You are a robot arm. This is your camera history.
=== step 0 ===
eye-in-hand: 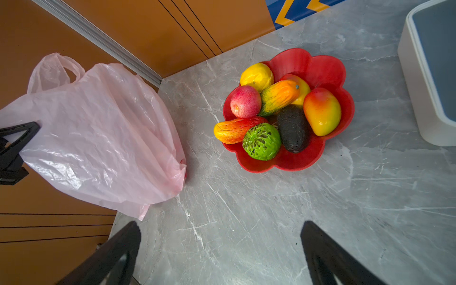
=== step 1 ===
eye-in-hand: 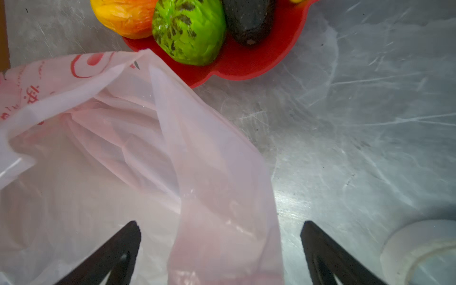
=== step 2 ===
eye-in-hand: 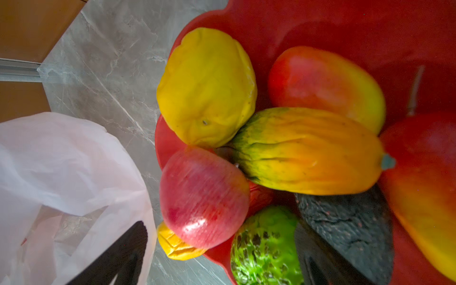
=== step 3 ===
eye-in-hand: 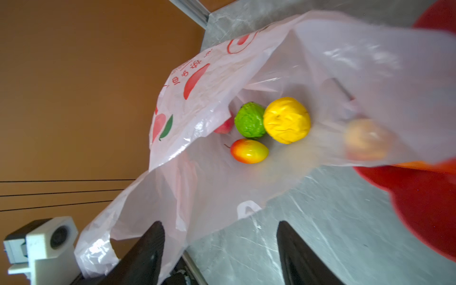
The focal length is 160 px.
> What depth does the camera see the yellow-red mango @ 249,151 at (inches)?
About 12.0 inches.
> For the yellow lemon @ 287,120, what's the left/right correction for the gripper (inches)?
Right by 4.2 inches.
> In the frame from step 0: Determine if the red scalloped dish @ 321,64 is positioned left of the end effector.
No.
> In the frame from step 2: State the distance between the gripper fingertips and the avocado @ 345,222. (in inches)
About 3.0 inches.
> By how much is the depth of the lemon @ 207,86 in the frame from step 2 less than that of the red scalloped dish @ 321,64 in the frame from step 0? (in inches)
8.3 inches.
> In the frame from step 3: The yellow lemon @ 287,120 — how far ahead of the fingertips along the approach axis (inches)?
About 7.0 inches.
